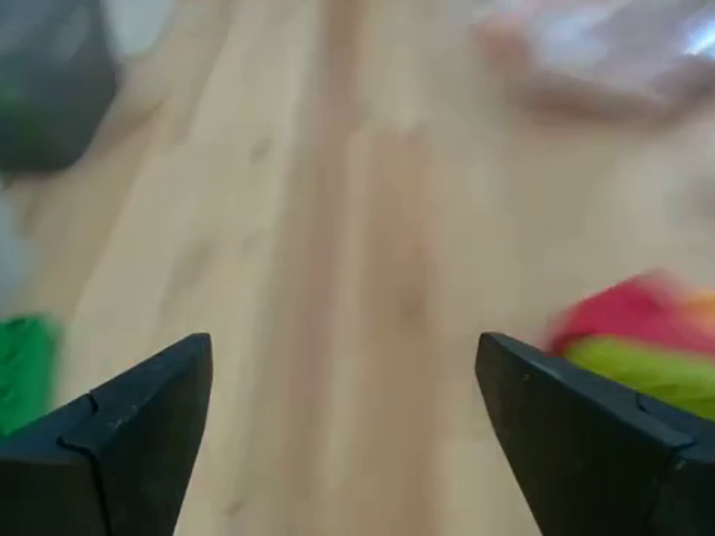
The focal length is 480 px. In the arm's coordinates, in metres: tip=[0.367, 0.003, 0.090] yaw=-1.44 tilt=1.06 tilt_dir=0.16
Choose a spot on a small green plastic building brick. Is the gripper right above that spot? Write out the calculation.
Small green plastic building brick: pixel (5, 372)
Going straight down, the gripper lands at: (350, 491)
Error right in the image ≈ -0.141 m
Error up in the image ≈ 0.041 m
Image right, in the arm's axes = (cos(yaw), sin(yaw)) = (cos(-1.44), sin(-1.44)) = (0.130, -0.991)
Image up, in the arm's axes = (-sin(yaw), cos(yaw)) = (0.991, 0.130)
Move = error right * image right + error up * image up = -0.141 * (0.130, -0.991) + 0.041 * (0.991, 0.130) = (0.022, 0.145) m
New position = tip + move = (0.367, 0.003) + (0.022, 0.145) = (0.389, 0.148) m
Distance to move = sqrt(0.022^2 + 0.145^2) = 0.147 m
Lined up (within 0.02 m)? 0.147 >= 0.02, so no
